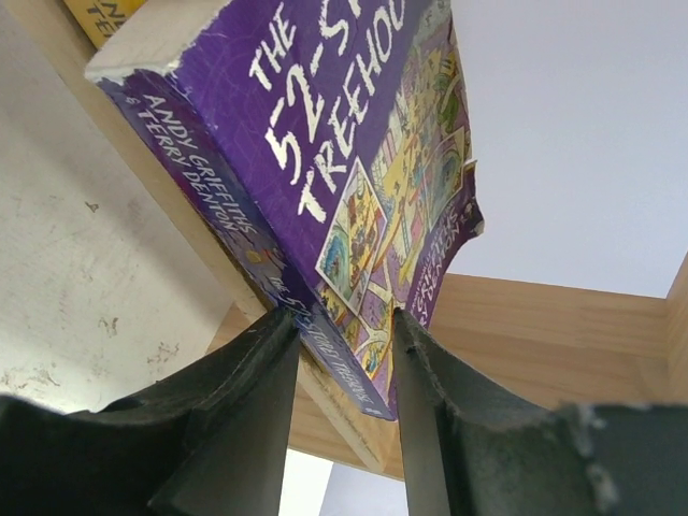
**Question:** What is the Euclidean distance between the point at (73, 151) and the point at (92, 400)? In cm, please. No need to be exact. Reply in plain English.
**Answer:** Around 19 centimeters.

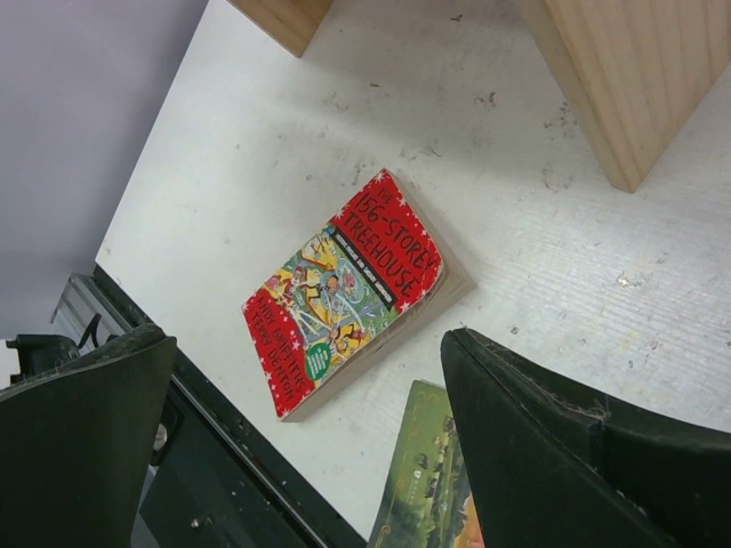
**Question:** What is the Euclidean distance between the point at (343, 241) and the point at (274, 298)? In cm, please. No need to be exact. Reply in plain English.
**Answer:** Around 9 centimeters.

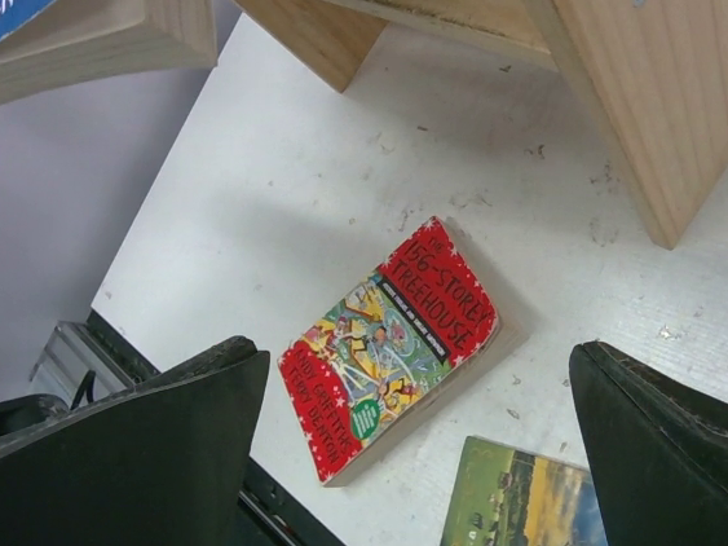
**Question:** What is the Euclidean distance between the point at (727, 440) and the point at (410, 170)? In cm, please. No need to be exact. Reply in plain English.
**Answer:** Around 46 centimeters.

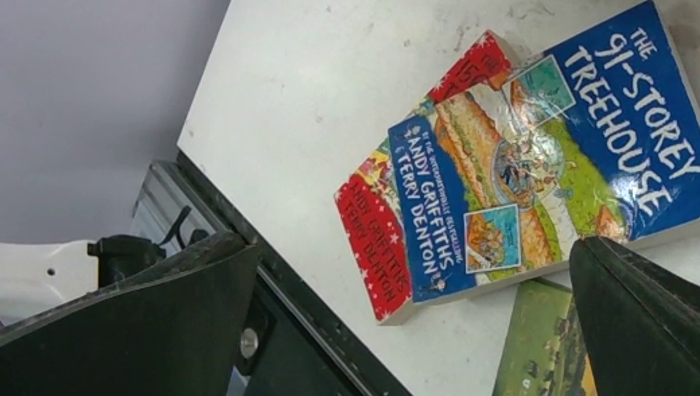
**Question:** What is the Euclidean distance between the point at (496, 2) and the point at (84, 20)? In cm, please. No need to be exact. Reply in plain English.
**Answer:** Around 53 centimeters.

